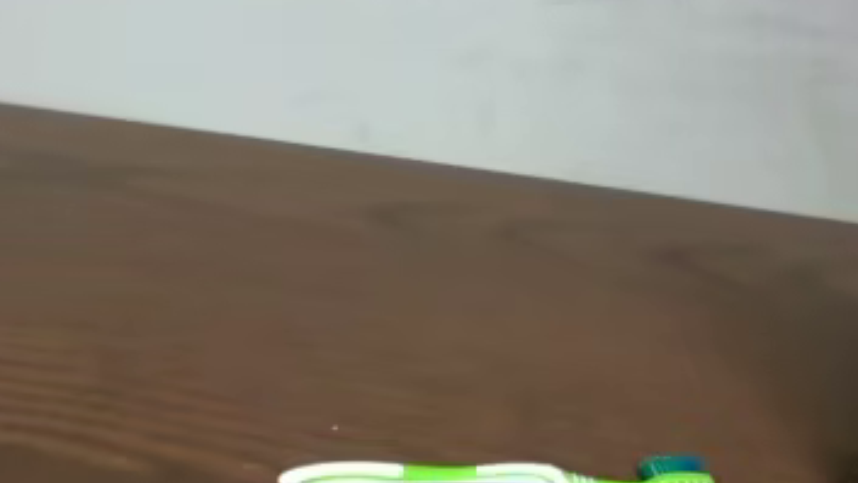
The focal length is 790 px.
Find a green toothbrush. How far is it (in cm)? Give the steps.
Position in the image: (672, 479)
Edges: (280, 478), (710, 478)
Apparent size = 710 - 280 = 430 px
Actual size ~ 18.8 cm
Depth = focal length * actual size / apparent size = 790 * 18.8 / 430 = 34.5 cm
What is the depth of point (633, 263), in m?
0.523
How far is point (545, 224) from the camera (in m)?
0.550
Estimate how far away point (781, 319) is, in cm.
48.7
